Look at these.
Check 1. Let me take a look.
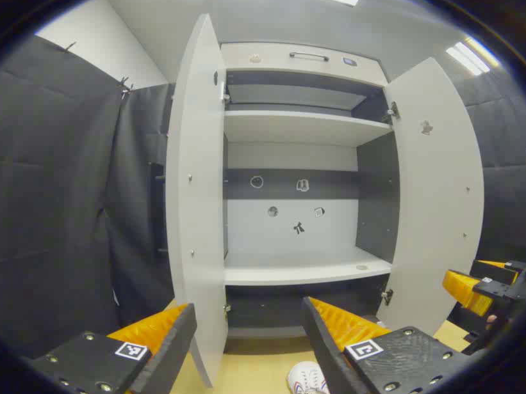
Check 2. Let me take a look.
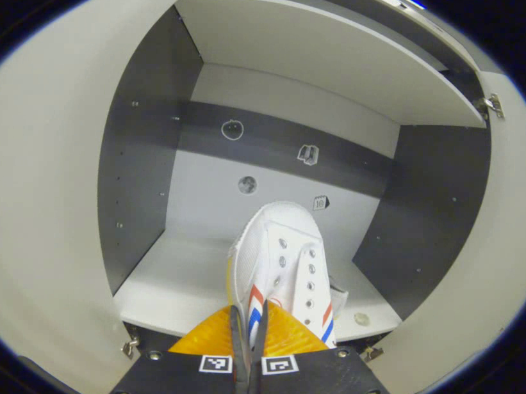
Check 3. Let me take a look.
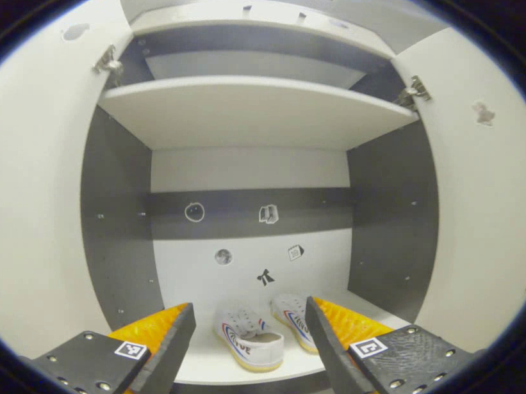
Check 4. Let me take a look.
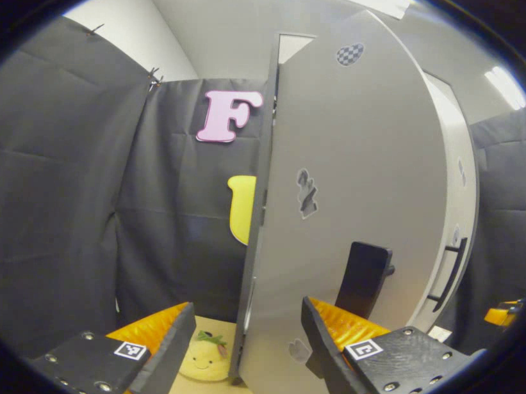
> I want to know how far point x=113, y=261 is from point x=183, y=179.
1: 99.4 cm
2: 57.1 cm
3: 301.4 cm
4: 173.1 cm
2: 57.1 cm
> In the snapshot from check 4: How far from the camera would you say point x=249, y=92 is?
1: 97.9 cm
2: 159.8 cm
1: 97.9 cm
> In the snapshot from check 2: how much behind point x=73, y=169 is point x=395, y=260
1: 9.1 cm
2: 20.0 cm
2: 20.0 cm
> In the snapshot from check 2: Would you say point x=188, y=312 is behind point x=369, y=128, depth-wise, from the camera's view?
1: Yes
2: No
2: No
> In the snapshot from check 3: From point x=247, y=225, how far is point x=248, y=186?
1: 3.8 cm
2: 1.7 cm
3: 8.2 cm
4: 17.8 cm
3: 8.2 cm
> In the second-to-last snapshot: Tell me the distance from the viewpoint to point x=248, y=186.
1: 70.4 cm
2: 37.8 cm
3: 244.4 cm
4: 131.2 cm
2: 37.8 cm
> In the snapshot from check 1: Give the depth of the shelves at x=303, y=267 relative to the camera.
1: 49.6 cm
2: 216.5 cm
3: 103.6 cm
1: 49.6 cm
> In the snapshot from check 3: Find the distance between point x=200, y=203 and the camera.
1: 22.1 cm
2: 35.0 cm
2: 35.0 cm
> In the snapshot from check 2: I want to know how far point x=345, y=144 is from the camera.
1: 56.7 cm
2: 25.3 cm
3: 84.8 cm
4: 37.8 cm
4: 37.8 cm
